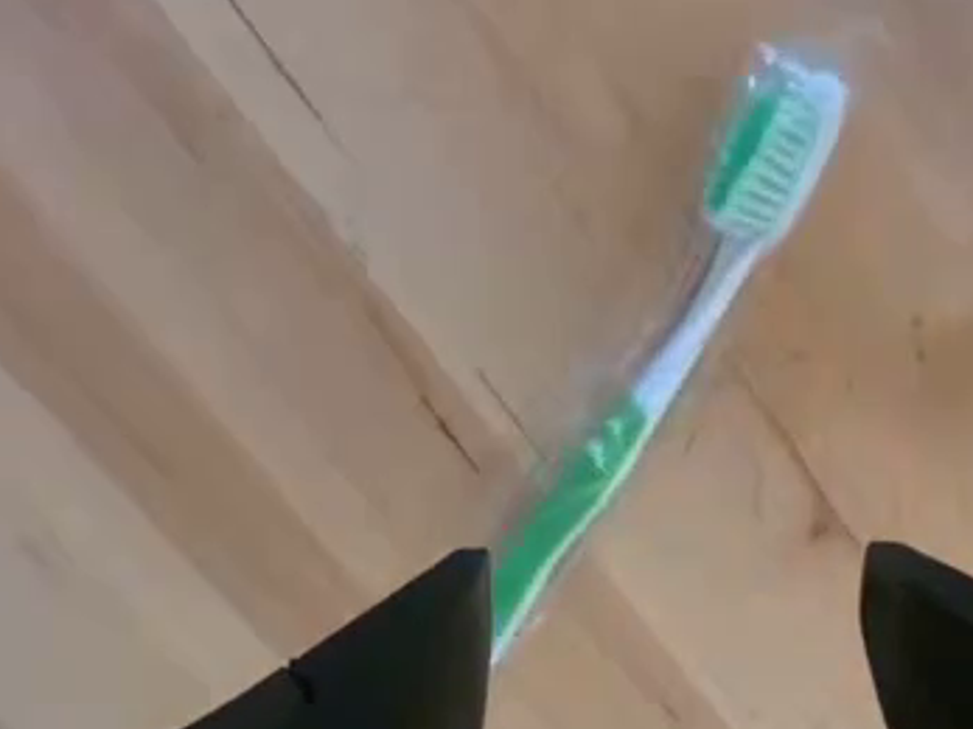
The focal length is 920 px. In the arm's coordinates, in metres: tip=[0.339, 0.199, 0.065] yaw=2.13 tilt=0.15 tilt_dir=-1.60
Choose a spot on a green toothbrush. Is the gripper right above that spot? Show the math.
Green toothbrush: at (657, 402)
Going straight down, the gripper lands at: (711, 424)
Offset right in the picture: about -0.011 m
Offset up in the picture: about 0.006 m
Picture right, in the arm's axes = (cos(yaw), sin(yaw)) = (cos(2.13), sin(2.13)) = (-0.531, 0.848)
Picture up, in the arm's axes = (-sin(yaw), cos(yaw)) = (-0.848, -0.531)
Move = offset right * picture right + offset up * picture up = -0.011 * (-0.531, 0.848) + 0.006 * (-0.848, -0.531) = (0.001, -0.013) m
Goal = tip + move = (0.339, 0.199) + (0.001, -0.013) = (0.340, 0.186) m
Distance to move = sqrt(0.001^2 + (-0.013)^2) = 0.013 m
Lined up (within 0.02 m)? 0.013 < 0.02, so yes
